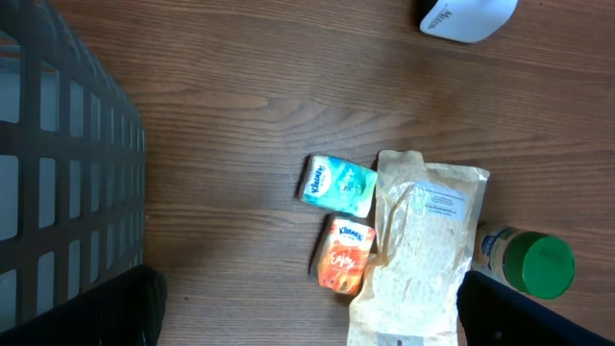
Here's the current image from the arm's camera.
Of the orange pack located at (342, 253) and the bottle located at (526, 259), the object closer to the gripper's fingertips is the orange pack.
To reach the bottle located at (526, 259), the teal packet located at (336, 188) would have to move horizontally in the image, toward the right.
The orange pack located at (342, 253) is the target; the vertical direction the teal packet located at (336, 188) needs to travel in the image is down.
